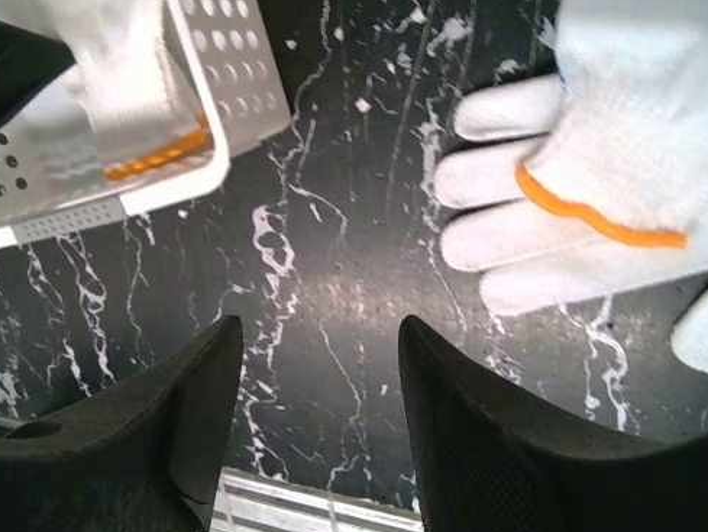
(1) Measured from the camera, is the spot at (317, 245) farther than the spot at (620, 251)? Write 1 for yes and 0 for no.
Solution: 1
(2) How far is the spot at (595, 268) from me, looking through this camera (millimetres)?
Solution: 271 mm.
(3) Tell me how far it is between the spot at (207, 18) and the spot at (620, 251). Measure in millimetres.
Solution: 209 mm.
